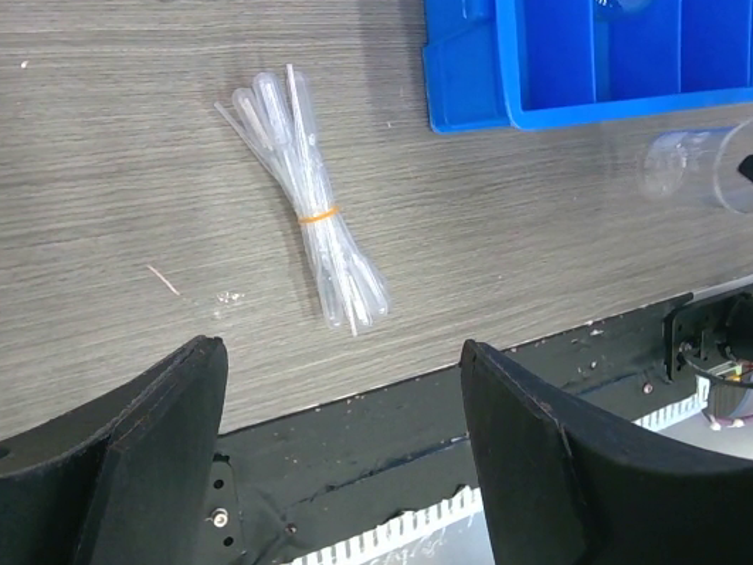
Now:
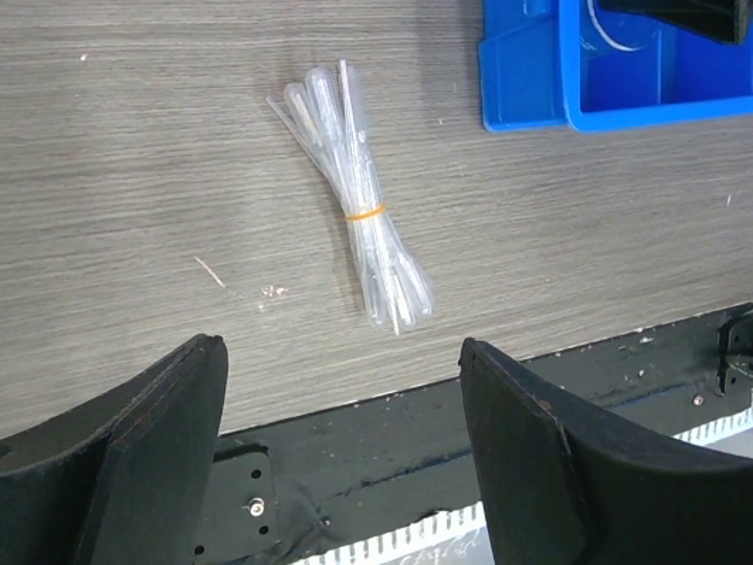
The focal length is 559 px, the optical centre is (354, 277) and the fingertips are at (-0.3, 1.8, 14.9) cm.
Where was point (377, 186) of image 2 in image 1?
[329, 189]
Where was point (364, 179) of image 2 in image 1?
[316, 182]
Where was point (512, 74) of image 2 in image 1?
[456, 77]
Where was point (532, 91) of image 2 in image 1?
[475, 93]
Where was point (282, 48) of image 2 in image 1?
[229, 54]
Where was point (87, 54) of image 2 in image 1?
[27, 61]
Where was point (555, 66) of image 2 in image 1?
[495, 67]
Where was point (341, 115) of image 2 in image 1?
[290, 119]
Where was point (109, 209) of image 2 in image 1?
[56, 218]
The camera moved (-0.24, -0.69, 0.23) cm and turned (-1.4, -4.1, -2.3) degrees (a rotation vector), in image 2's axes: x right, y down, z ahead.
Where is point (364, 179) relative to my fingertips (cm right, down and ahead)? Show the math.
In image 1: (316, 182)
Lens distortion: small
Without the rotation = (316, 182) rotated by (1.4, 4.1, 2.3) degrees = (360, 167)
Disparity in y = 167 - 179 = -12 px
Pixels from centre = 167 - 277 = -110 px
Depth = (focal length * move down - pixels from centre * move ahead) / disparity = (559 * (-0.69) - (-110) * 0.23) / (-12) = (-385.71 - (-25.3)) / (-12) = -360.41 / (-12) = 30.0 cm
Right of the camera = (x - centre x) * depth / focal length = (364 - 354) * 30.0 / 559 = 0.5 cm
Down from the camera = (y - centre y) * depth / focal length = (179 - 277) * 30.0 / 559 = -5.3 cm
Offset = (right, down, depth) - fingertips = (0.5, -5.3, 30.0) - (-0.3, 1.8, 14.9) = (0.8, -7.1, 15.1) cm
If I closed now, would that point be between the fingertips? no
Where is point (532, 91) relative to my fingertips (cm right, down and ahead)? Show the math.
In image 1: (475, 93)
Lens distortion: small, but the shift is too small to rely on once the turn is undone
Estimated depth ~ 30.9 cm
Right of the camera = (x - centre x) * depth / focal length = (532 - 354) * 30.9 / 559 = 9.8 cm
Down from the camera = (y - centre y) * depth / focal length = (91 - 277) * 30.9 / 559 = -10.3 cm
Offset = (right, down, depth) - fingertips = (9.8, -10.3, 30.9) - (-0.3, 1.8, 14.9) = (10.1, -12.1, 16.0) cm
If I closed now, would that point be between the fingertips? no
